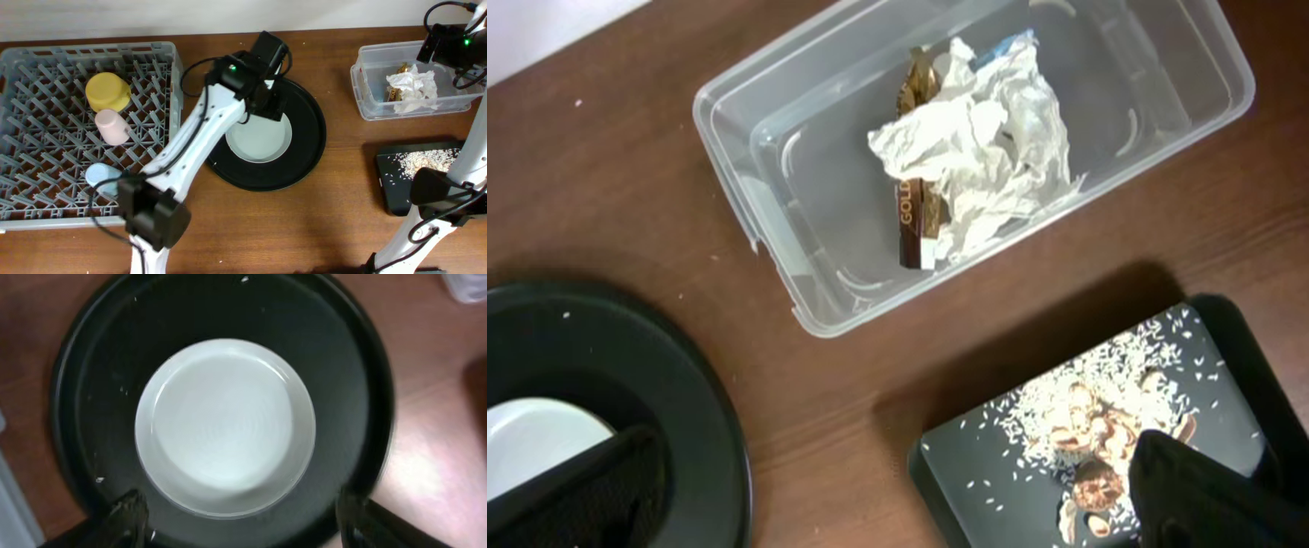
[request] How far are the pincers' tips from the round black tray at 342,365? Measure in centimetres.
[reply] about 23.4 centimetres
